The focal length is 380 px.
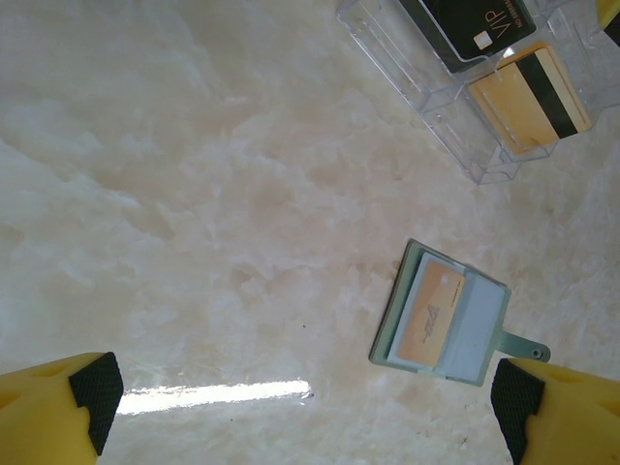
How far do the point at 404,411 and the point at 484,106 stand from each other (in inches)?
10.42

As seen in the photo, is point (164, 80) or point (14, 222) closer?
point (14, 222)

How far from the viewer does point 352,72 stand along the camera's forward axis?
0.27 metres

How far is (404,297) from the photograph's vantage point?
31.2 cm

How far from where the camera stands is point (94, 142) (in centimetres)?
19.2

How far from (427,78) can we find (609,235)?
0.39m

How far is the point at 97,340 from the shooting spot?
204 mm

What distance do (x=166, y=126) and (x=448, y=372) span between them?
31.4cm

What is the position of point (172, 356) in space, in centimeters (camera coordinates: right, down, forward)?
(-7.8, 7.2, 22.6)

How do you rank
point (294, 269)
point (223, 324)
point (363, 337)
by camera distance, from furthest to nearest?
1. point (363, 337)
2. point (294, 269)
3. point (223, 324)

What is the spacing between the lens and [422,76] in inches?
11.74

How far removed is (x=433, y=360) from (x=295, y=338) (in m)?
0.14

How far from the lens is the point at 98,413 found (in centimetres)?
8.6

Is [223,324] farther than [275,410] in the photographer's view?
No

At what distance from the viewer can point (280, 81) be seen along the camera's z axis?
9.43 inches

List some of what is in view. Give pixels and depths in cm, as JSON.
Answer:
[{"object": "dark card", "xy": [470, 23], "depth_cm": 24.7}, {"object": "pale grey-green card holder", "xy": [445, 314], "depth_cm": 33.7}]

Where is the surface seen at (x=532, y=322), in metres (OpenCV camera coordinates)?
(0.260, 0.098, 0.429)

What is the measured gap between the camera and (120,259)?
0.672 feet
